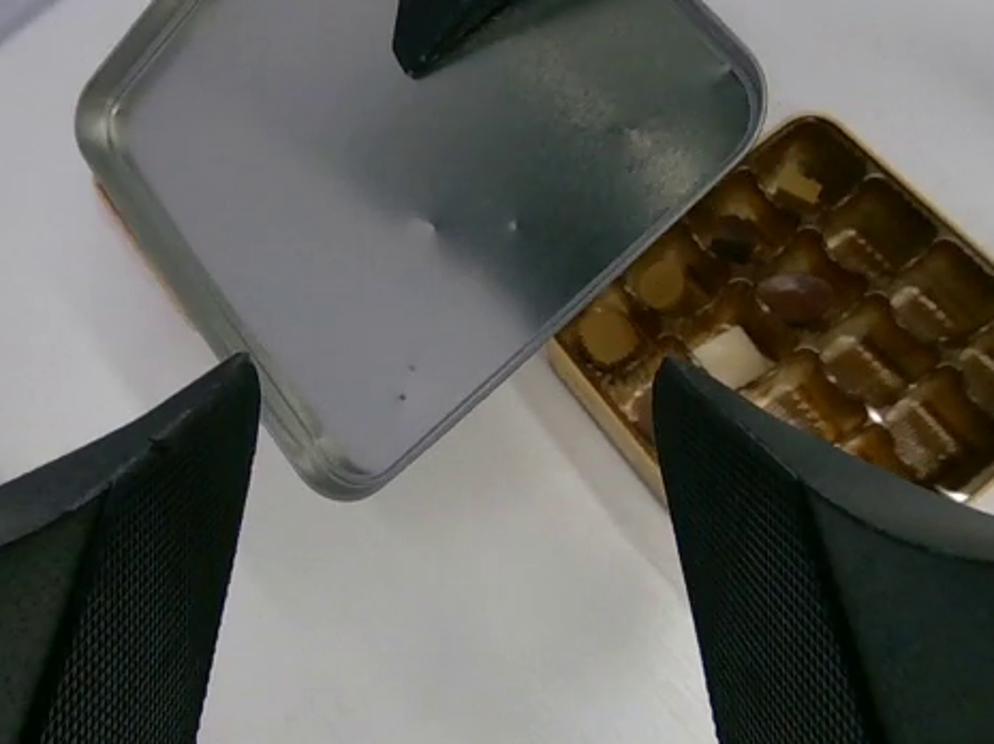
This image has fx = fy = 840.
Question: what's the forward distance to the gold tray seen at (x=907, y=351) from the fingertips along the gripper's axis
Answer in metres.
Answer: 0.134 metres.

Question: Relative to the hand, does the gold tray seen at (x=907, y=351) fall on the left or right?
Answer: Right.

